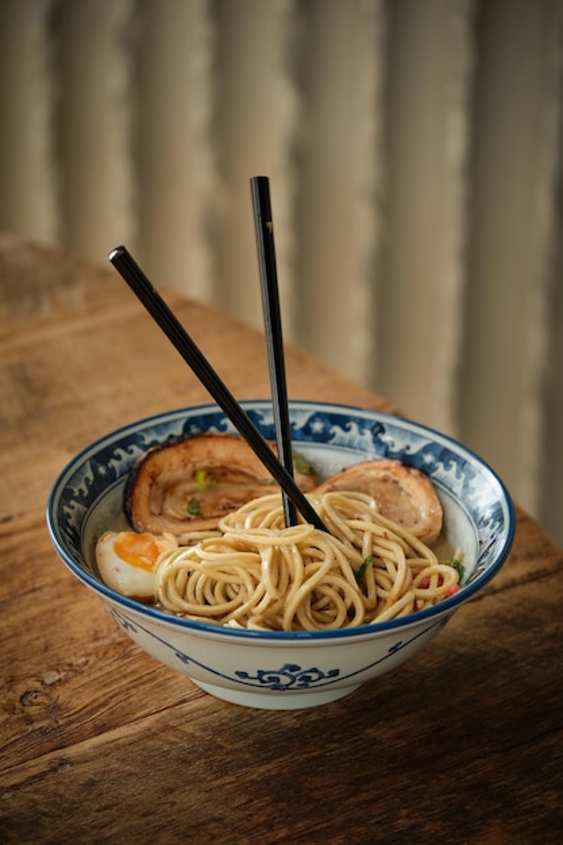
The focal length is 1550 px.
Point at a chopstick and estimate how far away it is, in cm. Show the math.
Location: (274, 327)
Endpoints: (258, 176), (290, 524)
Size in the image = sqrt((290 - 258)**2 + (524 - 176)**2) = 349 px
Real size ~ 15.5 cm
Depth = focal length * real size / size in the image = 1550 * 15.5 / 349 = 68.8 cm
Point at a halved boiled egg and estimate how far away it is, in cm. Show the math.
Location: (131, 560)
Endpoints: (101, 577), (174, 537)
Size in the image = sqrt((174 - 101)**2 + (577 - 537)**2) = 83 px
Real size ~ 3.7 cm
Depth = focal length * real size / size in the image = 1550 * 3.7 / 83 = 69.1 cm
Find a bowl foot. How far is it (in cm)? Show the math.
Location: (274, 697)
Endpoints: (192, 682), (357, 689)
Size in the image = sqrt((357 - 192)**2 + (689 - 682)**2) = 165 px
Real size ~ 7.2 cm
Depth = focal length * real size / size in the image = 1550 * 7.2 / 165 = 67.6 cm
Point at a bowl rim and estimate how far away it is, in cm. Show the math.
Location: (277, 633)
Endpoints: (46, 520), (512, 540)
Size in the image = sqrt((512 - 46)**2 + (540 - 520)**2) = 466 px
Real size ~ 18.7 cm
Depth = focal length * real size / size in the image = 1550 * 18.7 / 466 = 62.2 cm
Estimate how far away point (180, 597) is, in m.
0.68
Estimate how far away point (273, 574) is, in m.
0.68
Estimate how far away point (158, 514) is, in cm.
75.0
